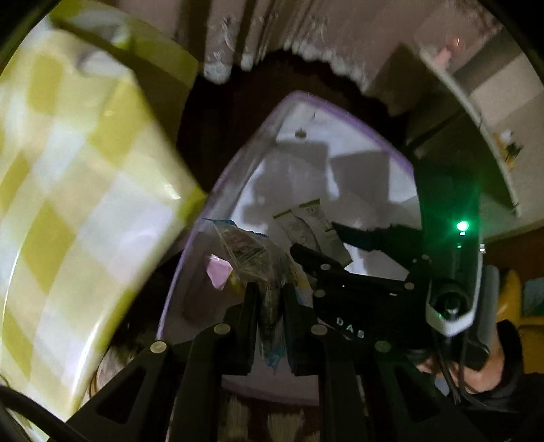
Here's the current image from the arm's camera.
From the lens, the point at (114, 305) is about 10.3 cm away.
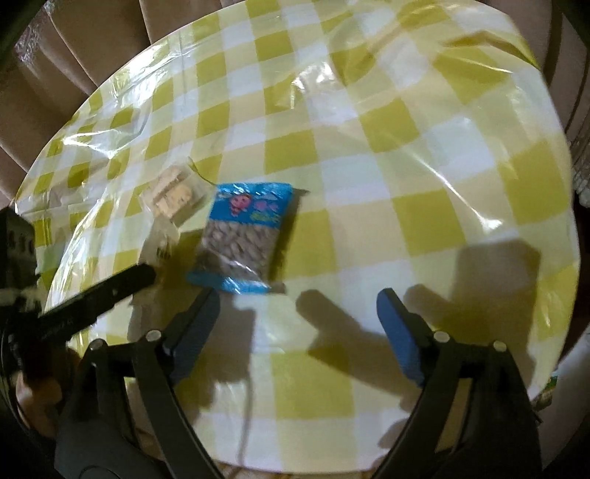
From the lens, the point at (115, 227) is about 25.9 cm away.
